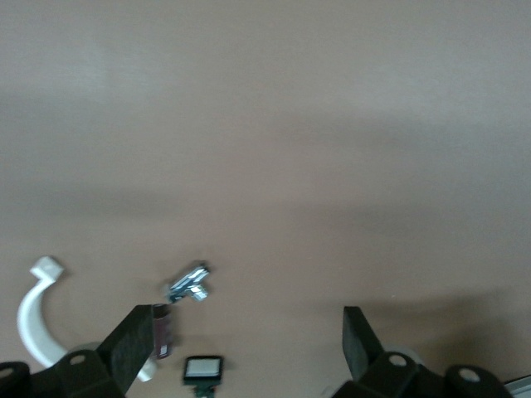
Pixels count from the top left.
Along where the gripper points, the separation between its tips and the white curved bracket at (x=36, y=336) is 22 cm.
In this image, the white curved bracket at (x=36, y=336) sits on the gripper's left.
